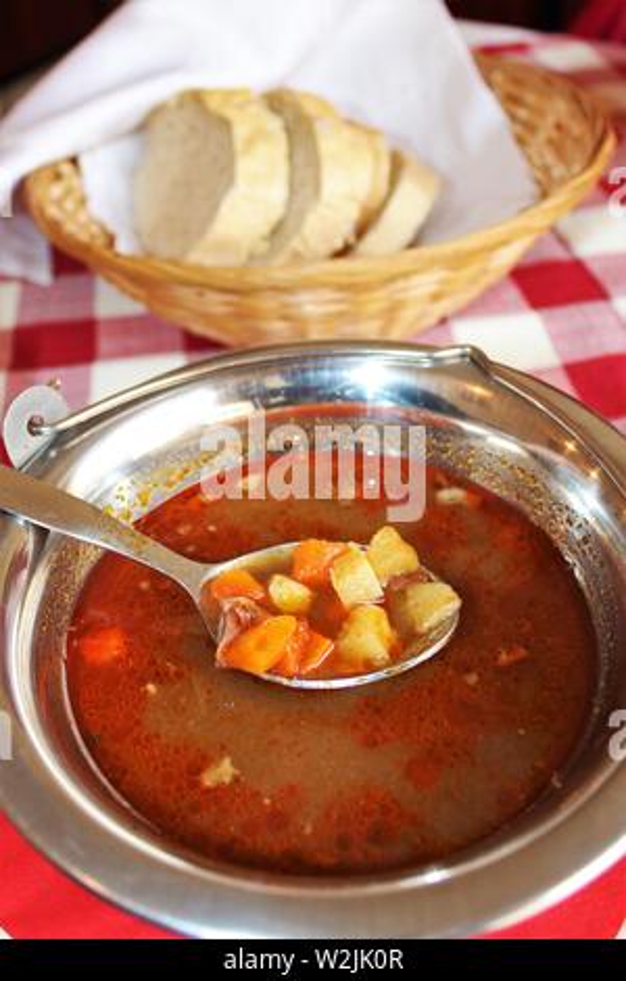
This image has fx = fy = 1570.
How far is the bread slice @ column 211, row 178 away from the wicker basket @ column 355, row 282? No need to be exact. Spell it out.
eleven centimetres
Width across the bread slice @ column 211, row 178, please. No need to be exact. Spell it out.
seven centimetres
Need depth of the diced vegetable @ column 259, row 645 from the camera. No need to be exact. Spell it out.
forty-five centimetres
